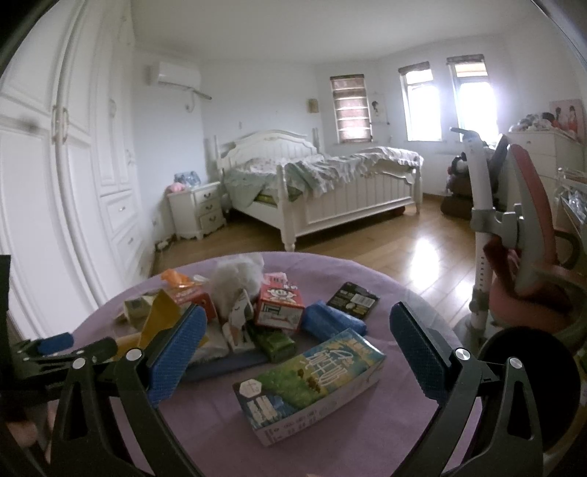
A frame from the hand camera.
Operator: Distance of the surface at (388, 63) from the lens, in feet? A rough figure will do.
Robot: 9 feet
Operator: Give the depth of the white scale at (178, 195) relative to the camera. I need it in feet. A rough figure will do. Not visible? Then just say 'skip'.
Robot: skip
